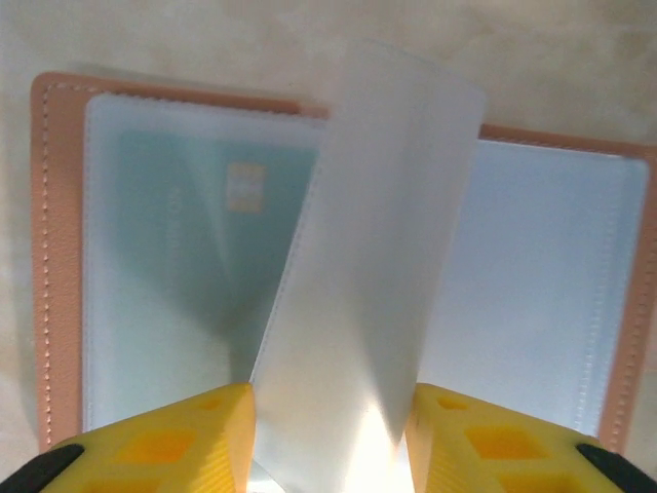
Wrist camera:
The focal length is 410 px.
Where is the teal credit card at (205,236) left-right relative to the gripper fingers, and how far?
1.2 in left.
you're the gripper. is the card holder at (51,257) less than 6 in from your fingertips? Yes or no?
Yes.
Report the distance the teal credit card at (205,236) lies ahead of the fingertips along the gripper's heading.
About 0.9 in.
